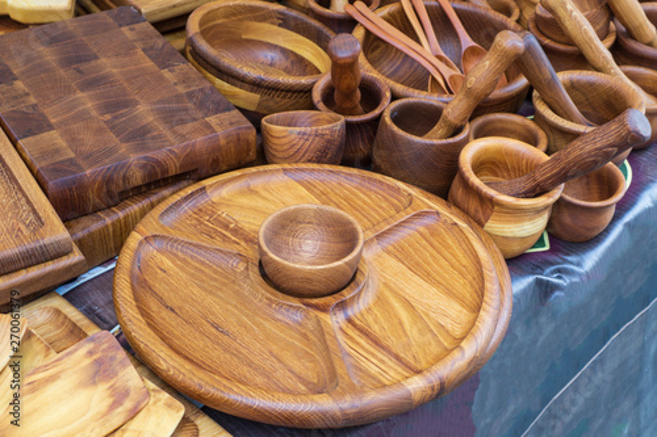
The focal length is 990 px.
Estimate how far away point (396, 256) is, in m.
0.921
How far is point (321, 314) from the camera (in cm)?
85.2
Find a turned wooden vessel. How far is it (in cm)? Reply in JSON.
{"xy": [327, 337], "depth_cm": 83.5}
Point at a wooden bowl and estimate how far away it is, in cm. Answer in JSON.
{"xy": [496, 205], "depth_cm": 93.1}
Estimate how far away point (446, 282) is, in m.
0.894
